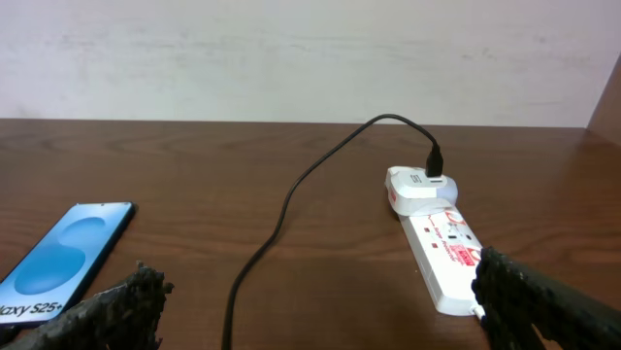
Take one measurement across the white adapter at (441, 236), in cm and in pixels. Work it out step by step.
Physical size ~ 6.2 cm
Edge pixels: (412, 249), (467, 225)
Size in pixels = sqrt((467 - 412)**2 + (249 - 225)**2) = 60 px
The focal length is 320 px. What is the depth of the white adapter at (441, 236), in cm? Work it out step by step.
Depth = focal length * physical size / size in pixels = 320 * 6.2 / 60 = 33.1 cm
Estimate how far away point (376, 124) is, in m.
0.607
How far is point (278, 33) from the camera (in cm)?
53.0
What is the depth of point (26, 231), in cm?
34.6
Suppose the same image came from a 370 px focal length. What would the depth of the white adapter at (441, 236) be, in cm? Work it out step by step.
Depth = focal length * physical size / size in pixels = 370 * 6.2 / 60 = 38.2 cm
